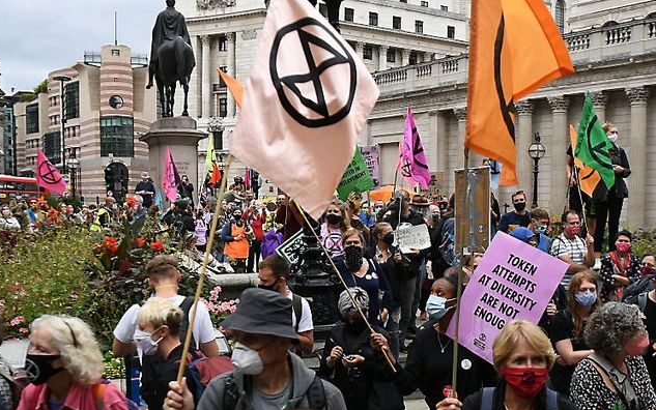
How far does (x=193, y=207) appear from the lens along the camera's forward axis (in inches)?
692

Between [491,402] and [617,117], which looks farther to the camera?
[617,117]

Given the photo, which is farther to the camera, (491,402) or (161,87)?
(161,87)

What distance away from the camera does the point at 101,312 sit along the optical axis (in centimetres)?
874

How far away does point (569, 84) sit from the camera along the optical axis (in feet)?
92.0

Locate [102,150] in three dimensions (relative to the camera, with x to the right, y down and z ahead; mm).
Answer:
(-20593, -4941, 66593)

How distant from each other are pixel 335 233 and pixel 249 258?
8042mm

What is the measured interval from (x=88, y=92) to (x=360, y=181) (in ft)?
203

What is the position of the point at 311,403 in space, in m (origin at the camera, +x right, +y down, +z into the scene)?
(-0.08, 0.95, 3.40)

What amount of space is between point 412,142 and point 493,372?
1104 centimetres

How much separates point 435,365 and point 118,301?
5006 millimetres

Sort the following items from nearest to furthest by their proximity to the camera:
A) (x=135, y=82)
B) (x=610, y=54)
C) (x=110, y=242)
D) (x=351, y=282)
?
(x=351, y=282) < (x=110, y=242) < (x=610, y=54) < (x=135, y=82)

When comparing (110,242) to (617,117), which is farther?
(617,117)

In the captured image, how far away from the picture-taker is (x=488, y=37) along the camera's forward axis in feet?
14.7

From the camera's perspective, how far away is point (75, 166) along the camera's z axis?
156ft

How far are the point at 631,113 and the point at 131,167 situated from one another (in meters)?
41.3

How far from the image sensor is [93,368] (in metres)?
3.53

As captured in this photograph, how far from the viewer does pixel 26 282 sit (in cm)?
926

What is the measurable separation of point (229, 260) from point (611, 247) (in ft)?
27.1

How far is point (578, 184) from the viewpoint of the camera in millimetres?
12528

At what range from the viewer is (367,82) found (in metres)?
4.33

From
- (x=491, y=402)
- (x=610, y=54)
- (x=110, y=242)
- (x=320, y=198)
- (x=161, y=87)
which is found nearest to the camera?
(x=491, y=402)

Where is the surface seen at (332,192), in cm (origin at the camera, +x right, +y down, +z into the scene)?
(3, -8, 423)
